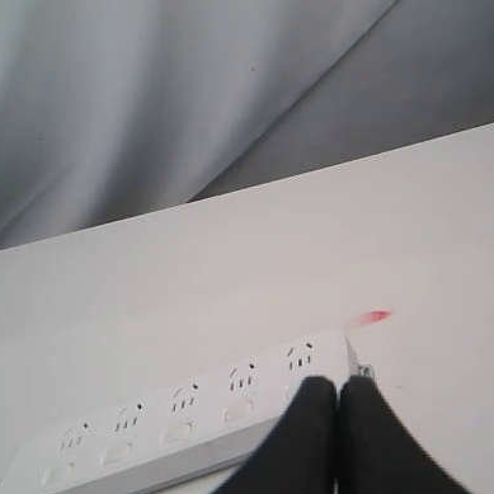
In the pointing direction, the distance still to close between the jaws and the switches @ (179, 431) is 23.3 centimetres.
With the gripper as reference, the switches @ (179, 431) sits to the left.
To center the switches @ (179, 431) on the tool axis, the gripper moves 9.2 centimetres to the left and 15.4 centimetres down.
